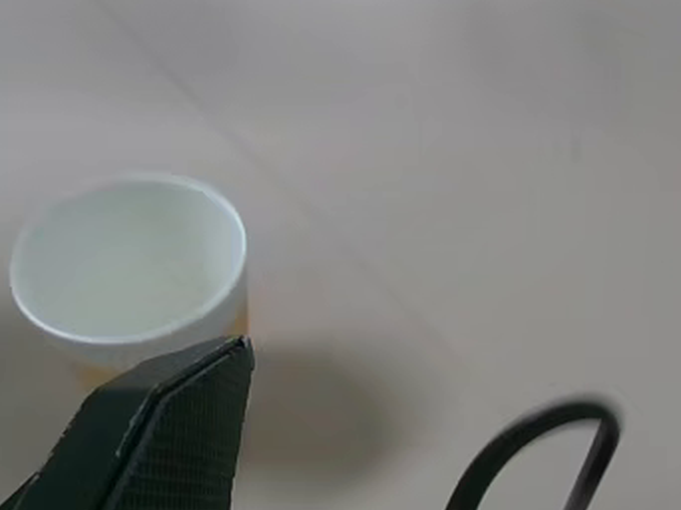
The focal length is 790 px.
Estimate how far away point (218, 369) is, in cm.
9.0
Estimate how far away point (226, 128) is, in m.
0.416
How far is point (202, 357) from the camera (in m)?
0.089
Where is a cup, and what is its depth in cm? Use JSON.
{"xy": [128, 271], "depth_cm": 26.3}
